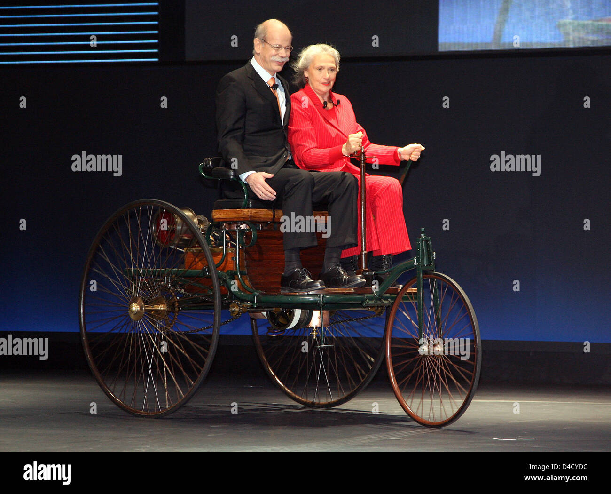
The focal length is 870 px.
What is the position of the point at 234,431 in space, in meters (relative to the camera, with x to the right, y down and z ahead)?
(-0.29, 0.74, 3.51)

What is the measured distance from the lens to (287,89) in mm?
4262

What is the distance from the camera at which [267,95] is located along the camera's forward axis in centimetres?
409

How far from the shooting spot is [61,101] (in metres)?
6.54

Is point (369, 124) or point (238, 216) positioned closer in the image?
point (238, 216)

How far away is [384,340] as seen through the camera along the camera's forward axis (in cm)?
395

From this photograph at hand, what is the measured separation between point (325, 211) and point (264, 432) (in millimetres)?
1119

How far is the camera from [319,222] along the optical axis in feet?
13.0

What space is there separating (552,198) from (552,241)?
28cm

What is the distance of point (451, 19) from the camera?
5.82 meters

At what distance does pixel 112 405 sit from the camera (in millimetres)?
4406

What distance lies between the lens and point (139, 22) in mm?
6332

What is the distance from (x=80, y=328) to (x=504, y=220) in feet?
9.89

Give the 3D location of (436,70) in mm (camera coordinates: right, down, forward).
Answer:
(898, -1211, 5961)

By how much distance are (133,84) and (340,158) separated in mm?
2906

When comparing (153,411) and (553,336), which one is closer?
(153,411)

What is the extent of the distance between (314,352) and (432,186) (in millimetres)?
1839

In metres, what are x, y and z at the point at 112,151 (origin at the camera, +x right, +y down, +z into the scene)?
(-1.44, -0.71, 6.47)

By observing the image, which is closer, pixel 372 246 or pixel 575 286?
pixel 372 246

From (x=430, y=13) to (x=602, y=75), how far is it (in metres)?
1.20

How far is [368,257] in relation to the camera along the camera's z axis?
410 centimetres
